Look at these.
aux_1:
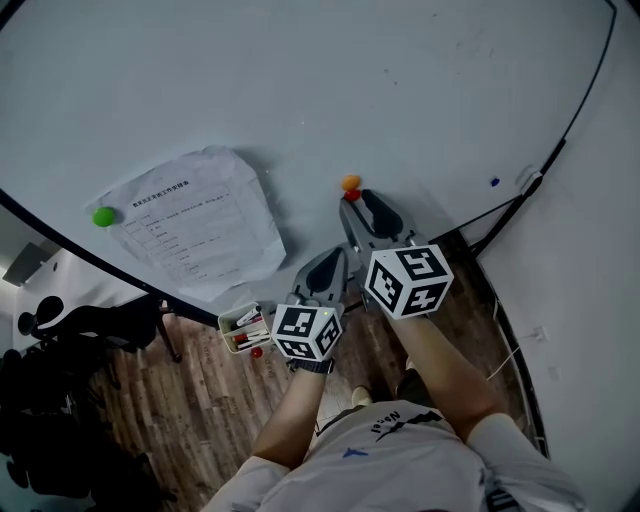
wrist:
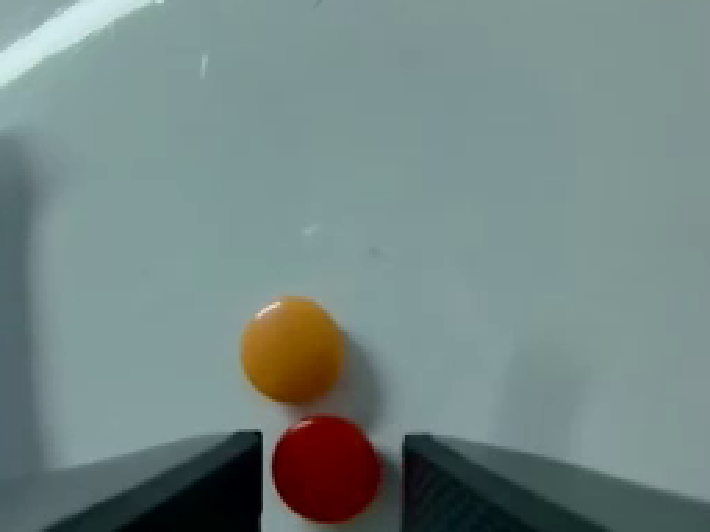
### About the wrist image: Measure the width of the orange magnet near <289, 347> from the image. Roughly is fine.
About 1 in, judging by the image.

